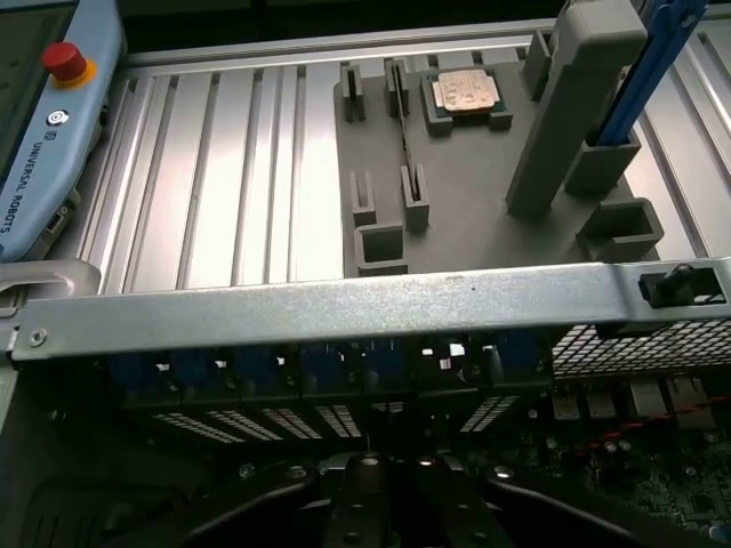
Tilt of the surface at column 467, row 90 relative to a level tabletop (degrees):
5 deg
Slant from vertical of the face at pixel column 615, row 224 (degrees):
3 deg
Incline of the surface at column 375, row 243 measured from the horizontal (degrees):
77 deg
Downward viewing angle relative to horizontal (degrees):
61 deg
